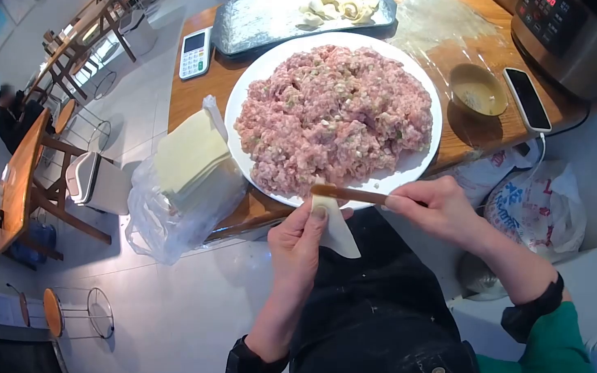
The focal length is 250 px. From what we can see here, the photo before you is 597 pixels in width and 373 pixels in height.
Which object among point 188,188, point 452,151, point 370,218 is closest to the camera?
point 188,188

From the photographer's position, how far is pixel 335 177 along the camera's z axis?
1.107 ft

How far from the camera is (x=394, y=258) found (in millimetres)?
424

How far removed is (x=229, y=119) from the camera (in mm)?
404

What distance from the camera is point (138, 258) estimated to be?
1.192 m

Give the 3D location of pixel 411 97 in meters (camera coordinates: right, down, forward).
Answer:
(0.151, -0.122, 0.301)

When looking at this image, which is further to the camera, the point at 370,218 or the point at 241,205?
the point at 370,218

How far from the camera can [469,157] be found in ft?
1.134

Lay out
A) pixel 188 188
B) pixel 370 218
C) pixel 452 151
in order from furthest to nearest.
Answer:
pixel 370 218 > pixel 452 151 > pixel 188 188

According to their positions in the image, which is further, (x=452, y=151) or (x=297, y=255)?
(x=452, y=151)

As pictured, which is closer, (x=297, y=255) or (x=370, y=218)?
(x=297, y=255)

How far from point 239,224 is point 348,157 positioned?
190 millimetres

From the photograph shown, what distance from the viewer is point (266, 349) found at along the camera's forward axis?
257 millimetres

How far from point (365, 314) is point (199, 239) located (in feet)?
0.947

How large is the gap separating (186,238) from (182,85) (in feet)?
1.146

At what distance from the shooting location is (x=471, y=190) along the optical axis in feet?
2.513

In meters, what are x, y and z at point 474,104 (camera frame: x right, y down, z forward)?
(0.306, -0.146, 0.344)

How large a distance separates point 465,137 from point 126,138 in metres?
2.133

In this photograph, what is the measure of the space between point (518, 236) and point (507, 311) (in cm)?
72.6

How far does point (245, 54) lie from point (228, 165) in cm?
28.6

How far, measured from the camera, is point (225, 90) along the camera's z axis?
1.511ft

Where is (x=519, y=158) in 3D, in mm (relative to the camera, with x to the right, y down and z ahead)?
(735, -94, 595)

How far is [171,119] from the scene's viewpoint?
0.470 metres
